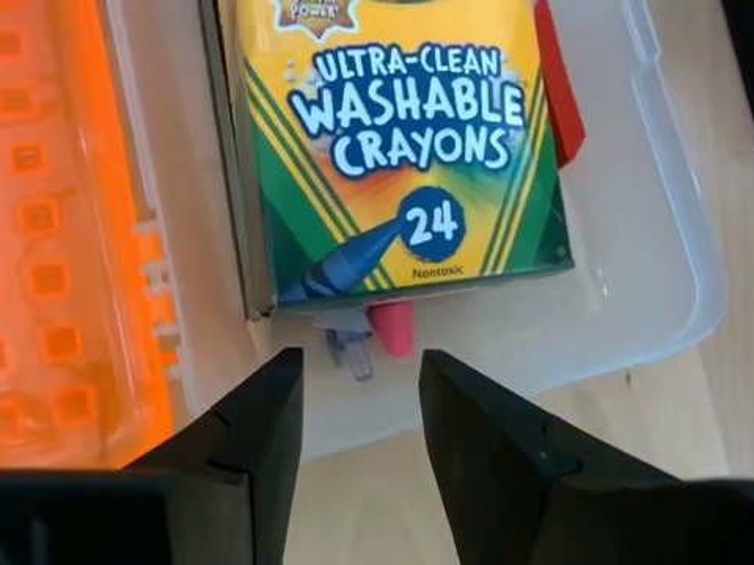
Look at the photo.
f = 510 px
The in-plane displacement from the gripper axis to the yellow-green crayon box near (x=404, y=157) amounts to 9 millimetres right and 44 millimetres up.
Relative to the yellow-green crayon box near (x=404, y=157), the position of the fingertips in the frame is lower.
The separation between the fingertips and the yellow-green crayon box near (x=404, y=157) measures 49 millimetres.
